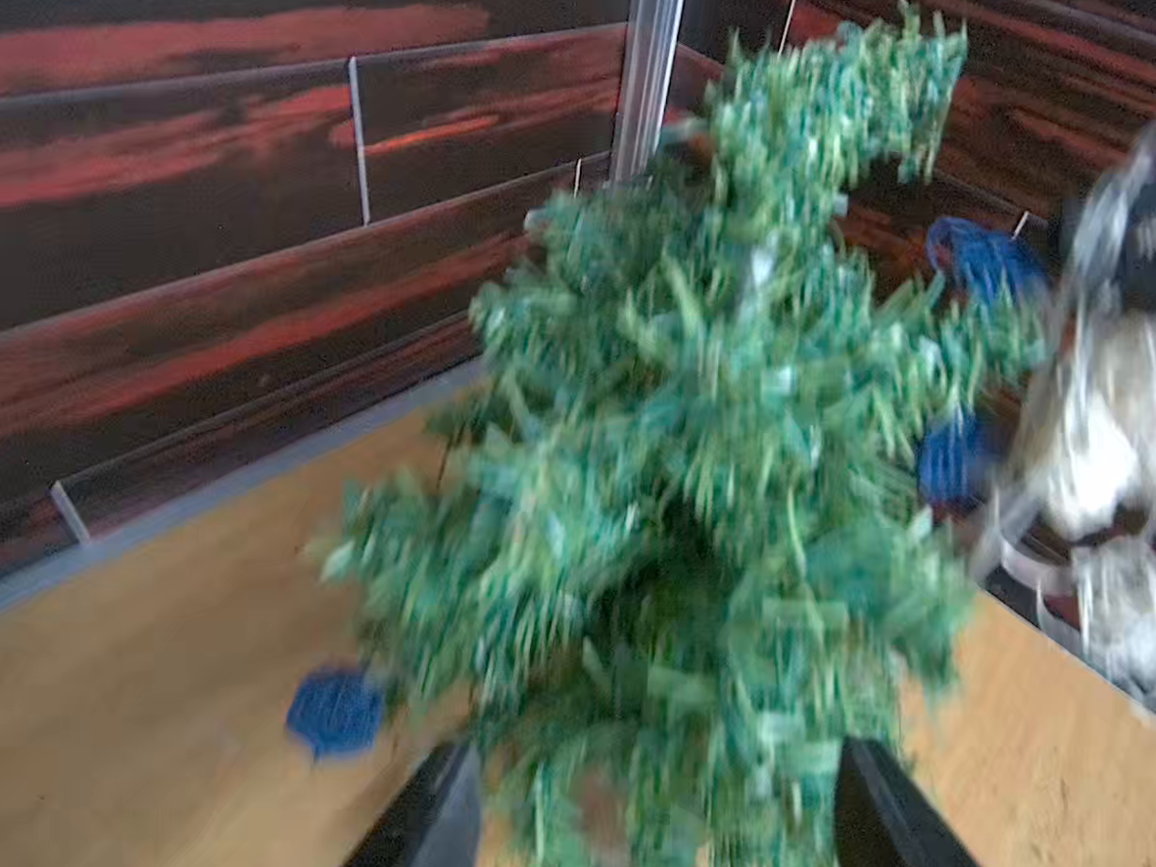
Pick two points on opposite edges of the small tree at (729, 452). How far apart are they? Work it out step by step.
True size ≈ 15.2 cm
Opposite edges: (477, 298), (970, 600)
Size in pixels = √((970 - 477)² + (600 - 298)²) = 578 px
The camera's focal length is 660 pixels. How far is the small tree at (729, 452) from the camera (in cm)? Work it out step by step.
Depth = focal length × true size / size in pixels = 660 × 15.2 / 578 = 17.4 cm
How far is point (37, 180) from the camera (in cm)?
32.7
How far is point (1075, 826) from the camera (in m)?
0.426
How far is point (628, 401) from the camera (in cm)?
16.4
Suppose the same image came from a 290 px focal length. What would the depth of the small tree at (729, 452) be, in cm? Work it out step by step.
Depth = focal length × true size / size in pixels = 290 × 15.2 / 578 = 7.6 cm
